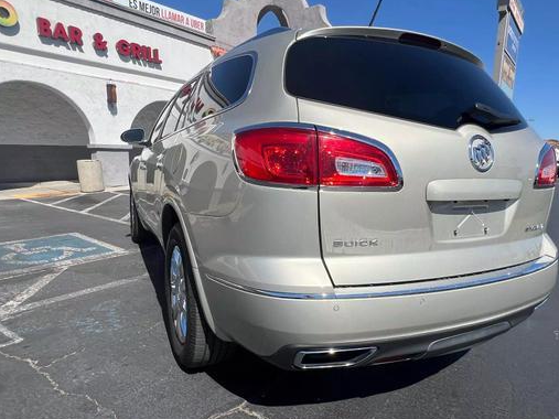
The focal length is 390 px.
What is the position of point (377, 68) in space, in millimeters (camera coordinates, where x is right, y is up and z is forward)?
(453, 645, 1815)

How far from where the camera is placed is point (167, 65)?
15.2m

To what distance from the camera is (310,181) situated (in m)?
1.48

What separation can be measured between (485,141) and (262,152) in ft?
3.32

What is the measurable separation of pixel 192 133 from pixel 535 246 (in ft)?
6.51

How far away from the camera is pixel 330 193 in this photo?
1.47 m

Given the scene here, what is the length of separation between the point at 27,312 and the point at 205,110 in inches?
89.2

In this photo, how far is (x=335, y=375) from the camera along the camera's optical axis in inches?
90.8

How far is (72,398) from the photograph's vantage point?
2.09 m

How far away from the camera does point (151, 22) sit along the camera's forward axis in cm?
1443

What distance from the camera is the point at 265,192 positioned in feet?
4.94

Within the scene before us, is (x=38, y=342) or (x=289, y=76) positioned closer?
(x=289, y=76)

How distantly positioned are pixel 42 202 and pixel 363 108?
10.9m

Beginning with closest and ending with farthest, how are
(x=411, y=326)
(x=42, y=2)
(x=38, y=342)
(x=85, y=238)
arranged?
(x=411, y=326)
(x=38, y=342)
(x=85, y=238)
(x=42, y=2)

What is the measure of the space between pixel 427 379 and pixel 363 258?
1205 millimetres

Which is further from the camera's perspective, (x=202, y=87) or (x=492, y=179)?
(x=202, y=87)

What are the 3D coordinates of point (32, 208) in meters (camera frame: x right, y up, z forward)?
(-5.55, 0.01, 9.15)

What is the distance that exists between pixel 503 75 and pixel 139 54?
54.0ft

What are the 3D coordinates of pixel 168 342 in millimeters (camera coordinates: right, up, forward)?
(-756, -907, 2703)

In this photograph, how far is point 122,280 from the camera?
4.01 m

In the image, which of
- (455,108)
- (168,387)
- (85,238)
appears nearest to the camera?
(455,108)

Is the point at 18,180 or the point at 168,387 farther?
the point at 18,180

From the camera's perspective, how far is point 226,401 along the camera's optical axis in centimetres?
207
